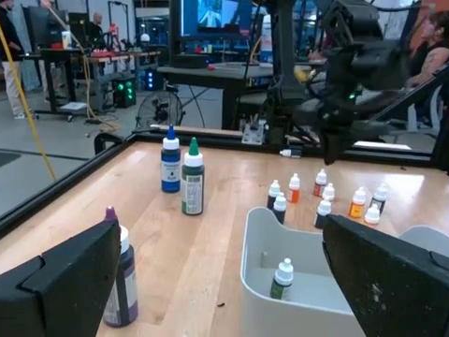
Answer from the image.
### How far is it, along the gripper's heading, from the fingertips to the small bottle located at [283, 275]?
about 14.0 cm

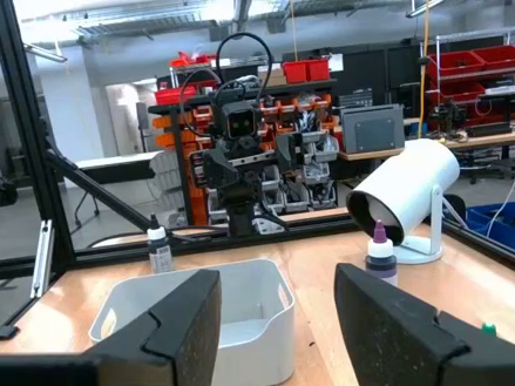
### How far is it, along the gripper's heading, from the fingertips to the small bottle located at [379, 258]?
about 28.4 cm

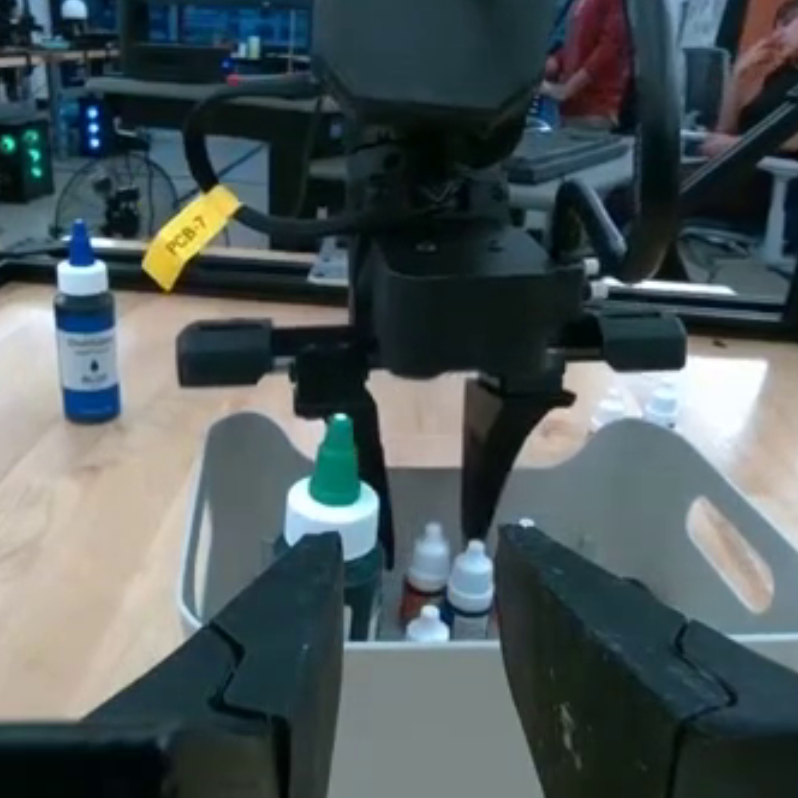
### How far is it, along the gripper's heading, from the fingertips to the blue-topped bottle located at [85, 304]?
about 32.8 cm

